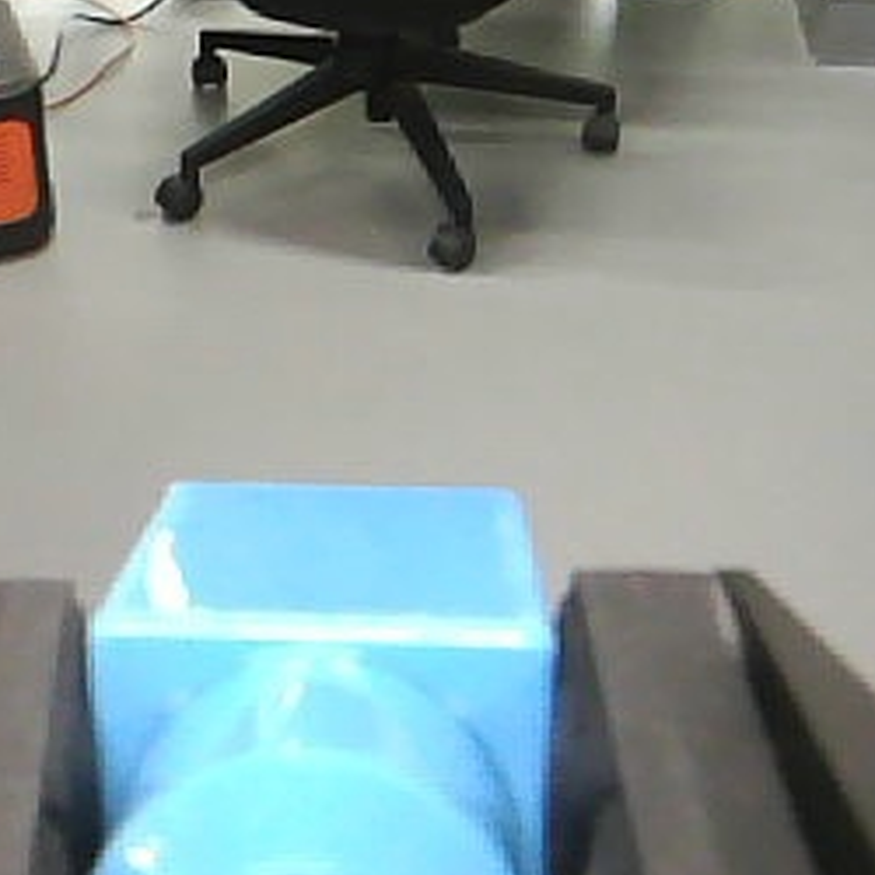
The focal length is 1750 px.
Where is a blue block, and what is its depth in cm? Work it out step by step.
Position in the image: (320, 659)
Edges: (102, 774), (543, 785)
Apparent span = sqrt((543 - 102)^2 + (785 - 774)^2) = 441 px
True span: about 2.6 cm
Depth = focal length * true span / apparent span = 1750 * 2.6 / 441 = 10.3 cm
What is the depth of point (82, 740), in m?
0.101
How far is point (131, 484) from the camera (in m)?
1.821
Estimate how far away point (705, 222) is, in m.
2.221
